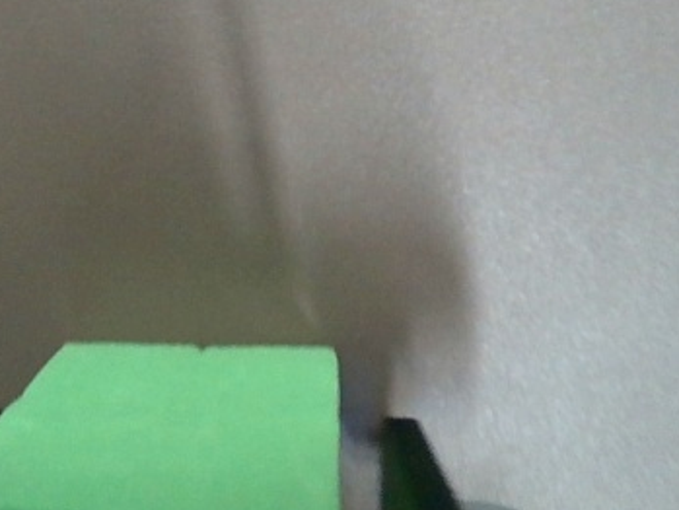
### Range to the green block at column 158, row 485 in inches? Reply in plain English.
The green block at column 158, row 485 has a depth from the camera of 4.2 inches.

